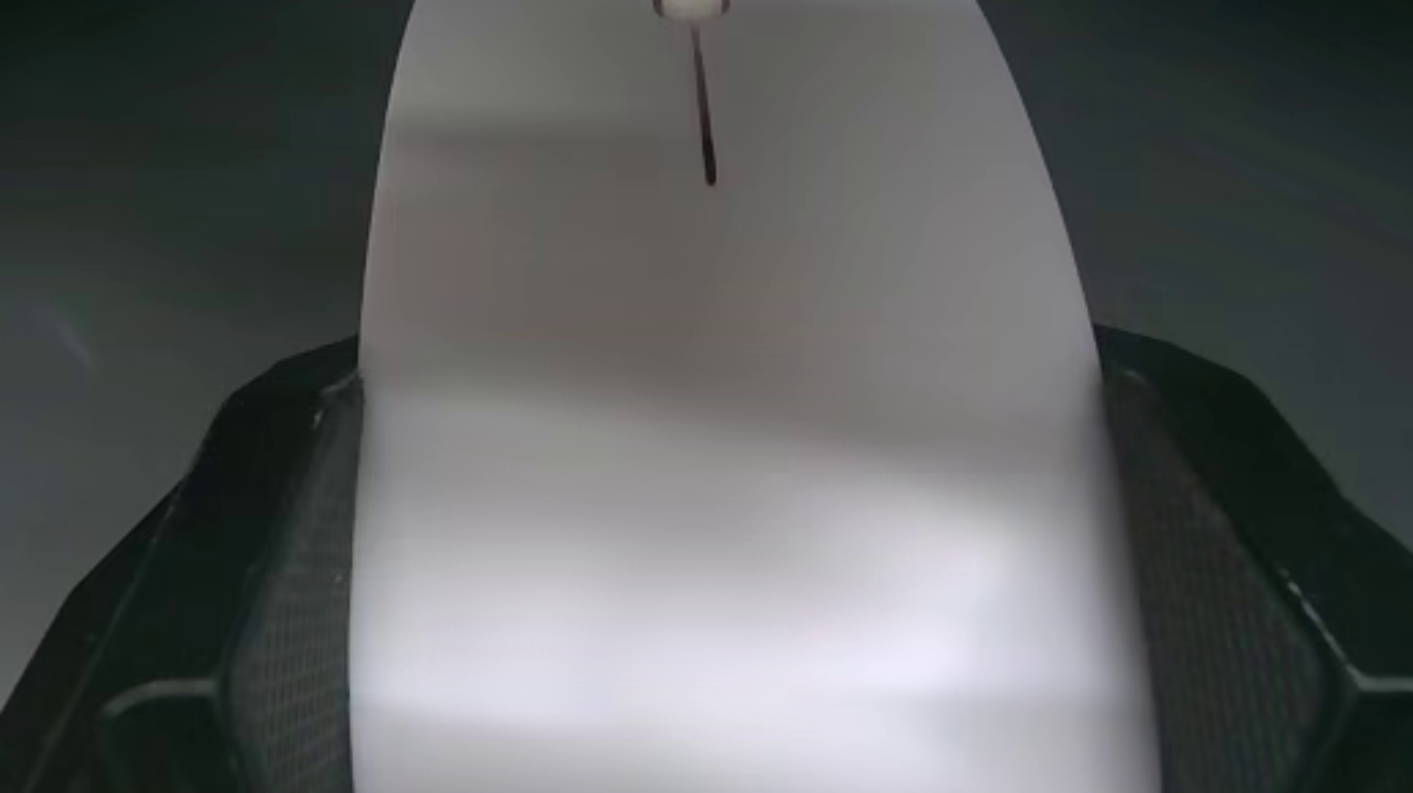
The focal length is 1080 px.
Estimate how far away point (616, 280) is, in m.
0.082
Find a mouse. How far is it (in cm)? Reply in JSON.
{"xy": [744, 608], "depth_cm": 7.1}
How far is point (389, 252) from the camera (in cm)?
8.5
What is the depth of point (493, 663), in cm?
7.1
